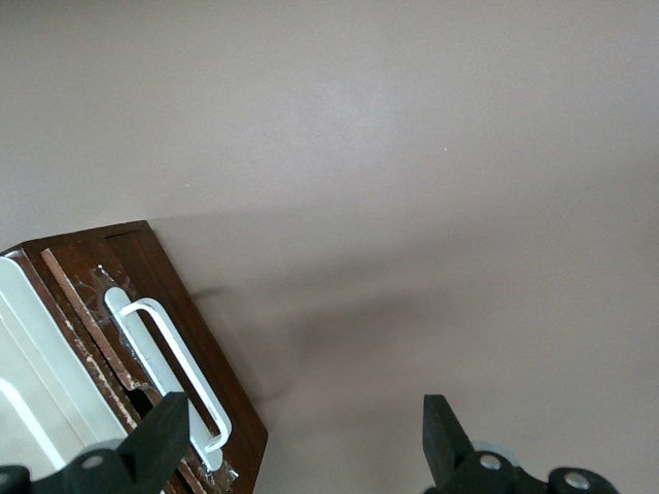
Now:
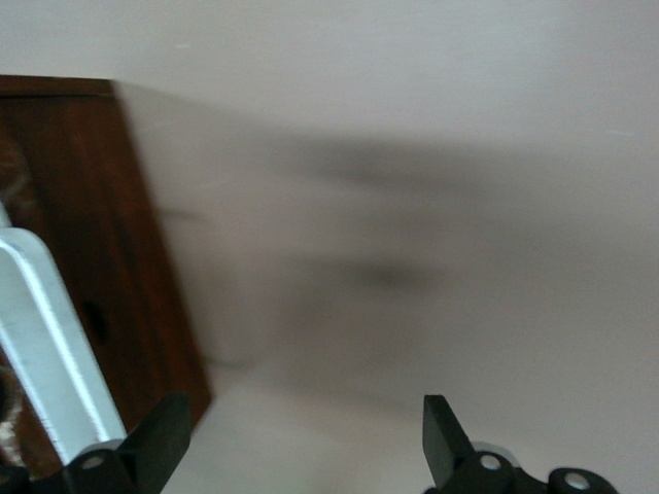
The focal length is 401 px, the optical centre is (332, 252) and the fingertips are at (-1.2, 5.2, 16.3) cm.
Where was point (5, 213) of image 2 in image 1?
[127, 297]
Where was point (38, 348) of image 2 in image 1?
[165, 374]
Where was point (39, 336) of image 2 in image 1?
[164, 367]
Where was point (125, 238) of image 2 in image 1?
[181, 313]
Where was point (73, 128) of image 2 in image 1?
[138, 249]
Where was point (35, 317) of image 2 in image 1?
[160, 355]
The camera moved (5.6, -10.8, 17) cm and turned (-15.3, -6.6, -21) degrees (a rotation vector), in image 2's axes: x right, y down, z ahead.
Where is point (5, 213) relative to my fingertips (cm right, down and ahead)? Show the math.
Same point in image 1: (127, 297)
Lens distortion: small
Without the rotation = (127, 297) rotated by (15.3, 6.6, 21) degrees = (193, 125)
Shift in x = 193 - 5 = 188 px
Pixels from centre = 193 - 332 = -139 px
Depth = (focal length · move right - pixels from centre · move ahead) / shift = (401 · 5.6 - (-139) · 17) / 188 = (2245.6 - (-2363)) / 188 = 4608.6 / 188 = 24.5 cm
Right of the camera ≈ -20.2 cm
Down from the camera ≈ -2.4 cm
Offset = (right, down, depth) - fingertips = (-20.2, -2.4, 24.5) - (-1.2, 5.2, 16.3) = (-19.0, -7.6, 8.2) cm
Between the fingers? no
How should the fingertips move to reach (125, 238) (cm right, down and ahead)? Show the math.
Same point in image 1: (181, 313)
Lens distortion: small
Without the rotation = (181, 313) rotated by (15.3, 6.6, 21) degrees = (237, 159)
Shift in x = 237 - 125 = 112 px
Pixels from centre = 237 - 332 = -95 px
Depth = (focal length · move right - pixels from centre · move ahead) / shift = (401 · 5.6 - (-95) · 17) / 112 = (2245.6 - (-1615)) / 112 = 3860.6 / 112 = 34.5 cm
Right of the camera = (x - centre x) · depth / focal length = (125 - 332) · 34.5 / 401 = -17.8 cm
Down from the camera = (y - centre y) · depth / focal length = (238 - 252) · 34.5 / 401 = -1.2 cm
Offset = (right, down, depth) - fingertips = (-17.8, -1.2, 34.5) - (-1.2, 5.2, 16.3) = (-16.6, -6.4, 18.2) cm
Between the fingers? no
